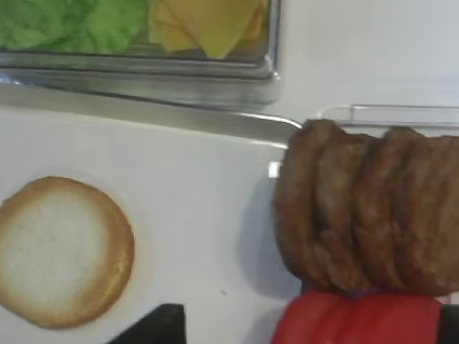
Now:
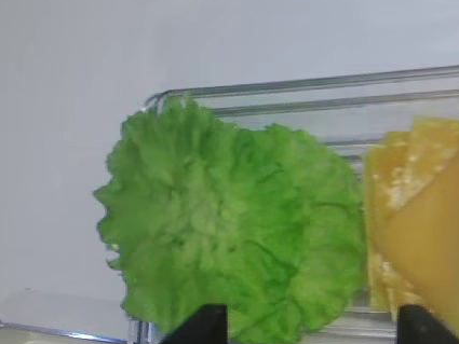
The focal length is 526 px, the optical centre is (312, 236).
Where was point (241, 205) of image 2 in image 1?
out of view
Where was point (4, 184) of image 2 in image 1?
out of view
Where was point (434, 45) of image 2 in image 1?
out of view
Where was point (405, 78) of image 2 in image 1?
out of view
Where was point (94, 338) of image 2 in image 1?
out of view
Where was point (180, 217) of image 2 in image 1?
out of view
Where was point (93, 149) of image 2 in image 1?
out of view
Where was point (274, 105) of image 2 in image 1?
out of view
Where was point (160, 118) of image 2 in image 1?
out of view
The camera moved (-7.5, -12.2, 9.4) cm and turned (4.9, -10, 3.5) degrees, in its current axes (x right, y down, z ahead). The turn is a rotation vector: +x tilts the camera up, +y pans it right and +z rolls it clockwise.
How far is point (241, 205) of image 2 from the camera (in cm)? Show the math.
In image 1: out of view, so can't triangulate
Depth ≈ 27.0 cm
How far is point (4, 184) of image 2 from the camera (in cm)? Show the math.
In image 1: out of view, so can't triangulate
Depth ≈ 37.2 cm
